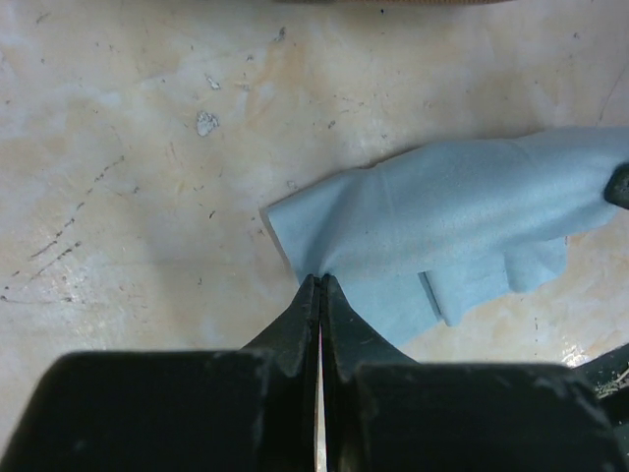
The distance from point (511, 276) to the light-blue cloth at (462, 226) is 5.2cm.
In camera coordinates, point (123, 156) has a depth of 13.9cm.
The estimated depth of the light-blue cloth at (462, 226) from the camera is 13.8cm.
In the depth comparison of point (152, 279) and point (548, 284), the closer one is point (152, 279).
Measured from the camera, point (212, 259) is 15.1cm away.
